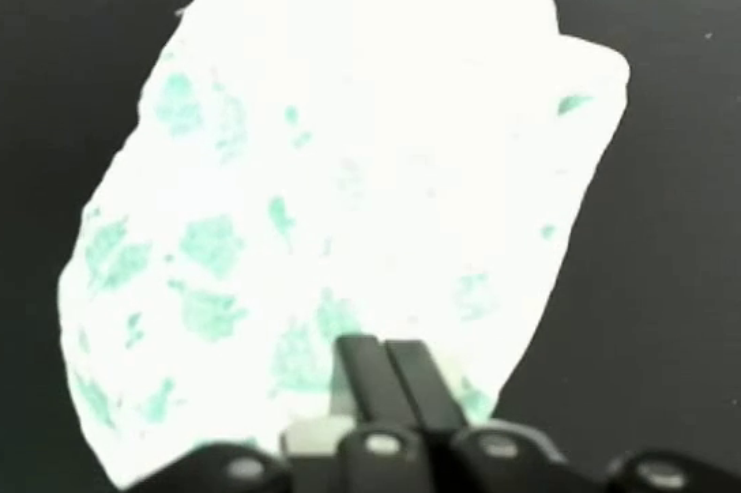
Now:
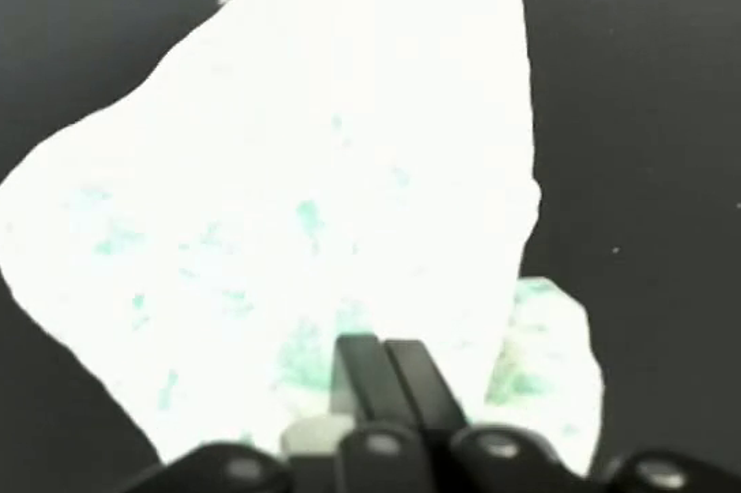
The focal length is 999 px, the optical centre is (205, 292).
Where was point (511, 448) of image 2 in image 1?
on the gripper
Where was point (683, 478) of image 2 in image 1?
on the gripper
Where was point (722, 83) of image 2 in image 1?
out of view
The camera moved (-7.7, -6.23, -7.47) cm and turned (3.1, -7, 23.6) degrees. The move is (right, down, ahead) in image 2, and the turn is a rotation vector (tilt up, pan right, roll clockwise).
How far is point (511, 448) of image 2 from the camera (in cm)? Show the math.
Match in image 1: it moves with the camera, so can't triangulate
Depth ≈ 12.7 cm
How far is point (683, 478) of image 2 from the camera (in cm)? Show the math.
Match in image 1: it moves with the camera, so can't triangulate
Depth ≈ 11.9 cm
